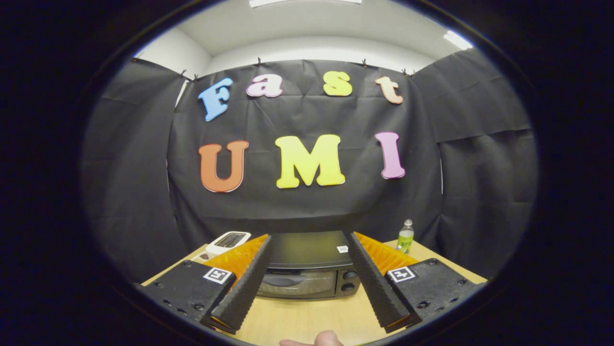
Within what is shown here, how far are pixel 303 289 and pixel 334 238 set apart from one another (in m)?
0.213

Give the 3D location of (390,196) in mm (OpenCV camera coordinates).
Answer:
(443, 108, 791)

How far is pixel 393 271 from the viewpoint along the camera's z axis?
66mm

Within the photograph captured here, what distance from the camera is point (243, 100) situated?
0.806 metres

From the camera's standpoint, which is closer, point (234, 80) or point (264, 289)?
point (264, 289)

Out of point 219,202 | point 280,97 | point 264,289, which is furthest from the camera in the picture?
point 280,97

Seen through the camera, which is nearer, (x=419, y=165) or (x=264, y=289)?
(x=264, y=289)

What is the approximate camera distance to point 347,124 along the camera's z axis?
83.8 cm

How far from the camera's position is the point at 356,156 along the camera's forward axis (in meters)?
0.805

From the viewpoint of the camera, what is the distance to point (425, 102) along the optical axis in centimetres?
81.4

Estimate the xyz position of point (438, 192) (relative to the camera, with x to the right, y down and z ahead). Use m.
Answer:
(0.859, 0.104, 0.795)

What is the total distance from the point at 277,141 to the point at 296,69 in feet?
2.137

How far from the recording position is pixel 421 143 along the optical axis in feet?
2.695

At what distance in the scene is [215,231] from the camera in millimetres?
709

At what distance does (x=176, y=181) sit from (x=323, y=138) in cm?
91.9

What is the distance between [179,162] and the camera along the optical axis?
0.695 metres

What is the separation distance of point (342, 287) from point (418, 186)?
821mm

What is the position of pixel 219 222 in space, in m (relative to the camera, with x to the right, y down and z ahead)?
(-0.490, 0.263, 0.710)

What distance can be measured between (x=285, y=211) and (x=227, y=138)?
0.571 metres

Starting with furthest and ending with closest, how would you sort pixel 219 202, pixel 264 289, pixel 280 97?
pixel 280 97 → pixel 219 202 → pixel 264 289

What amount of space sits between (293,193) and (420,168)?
31.11 inches

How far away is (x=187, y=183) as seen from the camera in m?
0.701

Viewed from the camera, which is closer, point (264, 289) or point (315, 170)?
point (264, 289)
